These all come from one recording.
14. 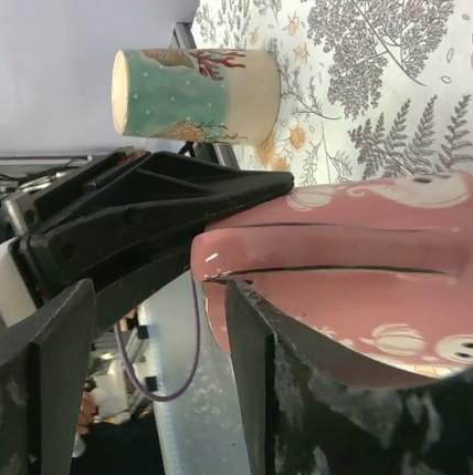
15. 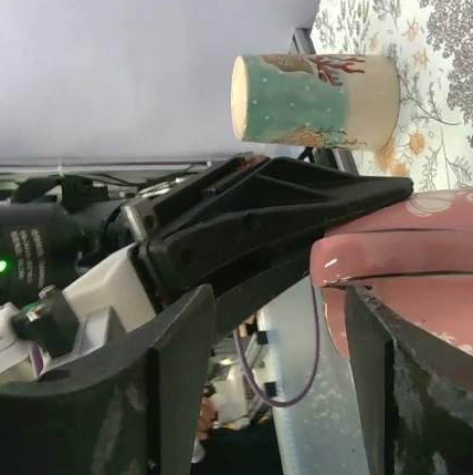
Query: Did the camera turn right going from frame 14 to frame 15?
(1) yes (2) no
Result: 2
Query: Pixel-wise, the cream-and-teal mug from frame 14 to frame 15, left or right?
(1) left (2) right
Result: 2
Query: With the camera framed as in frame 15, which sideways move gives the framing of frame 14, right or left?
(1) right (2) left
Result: 1
